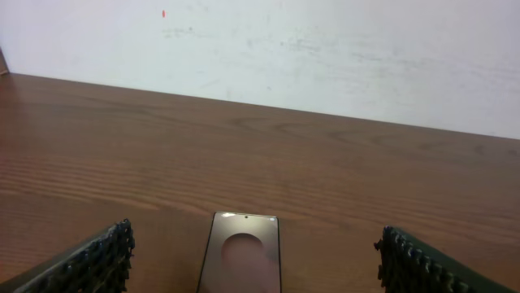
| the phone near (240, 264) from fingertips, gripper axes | left: 2.1 cm, down: 15.5 cm and forward: 11.8 cm |
